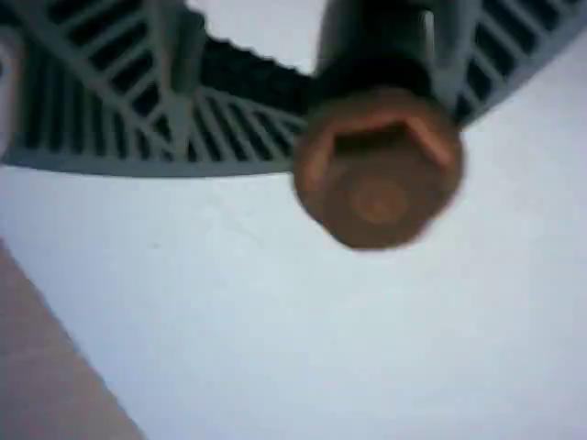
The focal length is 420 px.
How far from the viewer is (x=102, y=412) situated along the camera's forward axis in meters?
0.188

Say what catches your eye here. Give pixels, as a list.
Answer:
- black sleeve (372, 46)
- copper bolt (376, 178)

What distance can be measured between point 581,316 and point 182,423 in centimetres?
29.7

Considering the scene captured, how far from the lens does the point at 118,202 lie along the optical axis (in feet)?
0.781

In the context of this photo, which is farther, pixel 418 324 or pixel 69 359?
pixel 418 324

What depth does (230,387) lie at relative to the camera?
21.4cm

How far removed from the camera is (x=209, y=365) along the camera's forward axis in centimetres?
21.5

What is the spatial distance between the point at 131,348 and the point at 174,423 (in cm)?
4.1

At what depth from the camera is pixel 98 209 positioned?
0.760 feet

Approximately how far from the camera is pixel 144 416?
193mm

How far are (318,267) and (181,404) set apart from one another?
0.371 feet

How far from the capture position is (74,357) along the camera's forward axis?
7.67 inches

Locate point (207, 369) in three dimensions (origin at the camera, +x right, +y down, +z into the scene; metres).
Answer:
(-0.039, 0.079, 0.214)

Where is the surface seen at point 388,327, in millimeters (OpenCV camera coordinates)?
(66, 72, 265)

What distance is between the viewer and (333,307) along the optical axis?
0.258 metres

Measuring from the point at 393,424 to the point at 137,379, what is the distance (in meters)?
0.142

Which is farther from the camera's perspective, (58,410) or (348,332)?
(348,332)
